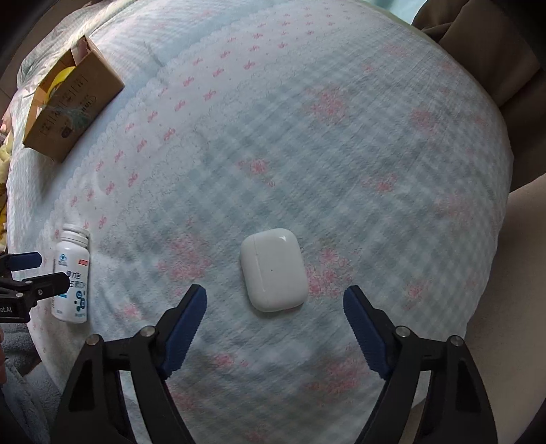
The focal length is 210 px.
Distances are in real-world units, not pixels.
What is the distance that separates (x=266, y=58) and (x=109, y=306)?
0.329m

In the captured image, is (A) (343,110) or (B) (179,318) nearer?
(B) (179,318)

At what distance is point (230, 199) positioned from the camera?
6.58 inches

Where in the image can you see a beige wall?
(526, 256)

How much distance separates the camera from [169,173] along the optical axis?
174 mm

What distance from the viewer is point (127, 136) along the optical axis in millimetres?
186

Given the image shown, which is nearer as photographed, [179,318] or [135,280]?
[179,318]

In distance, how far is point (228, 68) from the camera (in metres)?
0.186

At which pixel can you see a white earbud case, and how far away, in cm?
(272, 269), 14.2 cm

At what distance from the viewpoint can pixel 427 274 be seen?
0.148 meters

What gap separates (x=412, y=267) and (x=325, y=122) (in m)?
0.152

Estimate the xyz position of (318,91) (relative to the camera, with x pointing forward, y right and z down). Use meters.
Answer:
(0.175, 0.046, -0.146)

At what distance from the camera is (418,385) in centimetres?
13.4

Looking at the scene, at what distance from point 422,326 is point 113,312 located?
0.303 metres

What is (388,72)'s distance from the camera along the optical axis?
17.7cm

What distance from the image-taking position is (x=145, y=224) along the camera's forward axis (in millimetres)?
170

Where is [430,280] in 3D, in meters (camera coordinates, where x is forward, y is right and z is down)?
(0.147, 0.143, 0.043)

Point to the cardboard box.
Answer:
(69, 102)

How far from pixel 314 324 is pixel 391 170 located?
0.148 meters
